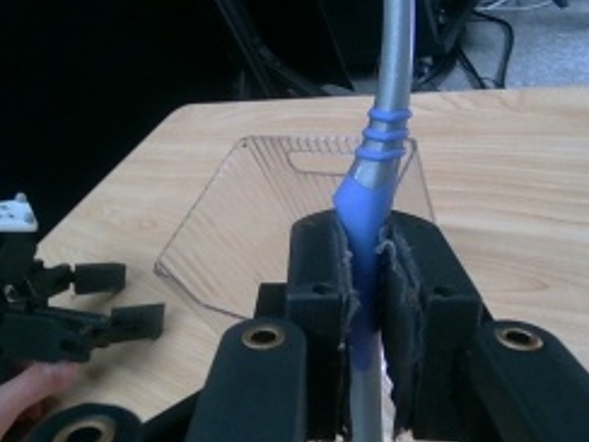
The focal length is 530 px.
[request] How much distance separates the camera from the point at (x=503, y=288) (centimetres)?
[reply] 28.6 centimetres
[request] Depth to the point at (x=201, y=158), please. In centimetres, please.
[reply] 55.7 centimetres
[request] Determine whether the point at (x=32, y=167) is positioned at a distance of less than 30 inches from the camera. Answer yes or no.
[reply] no
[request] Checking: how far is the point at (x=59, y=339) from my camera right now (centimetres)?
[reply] 32.3 centimetres
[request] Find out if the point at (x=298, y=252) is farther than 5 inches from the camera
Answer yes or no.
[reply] no
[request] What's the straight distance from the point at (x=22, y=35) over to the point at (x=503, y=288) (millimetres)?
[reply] 1120 millimetres
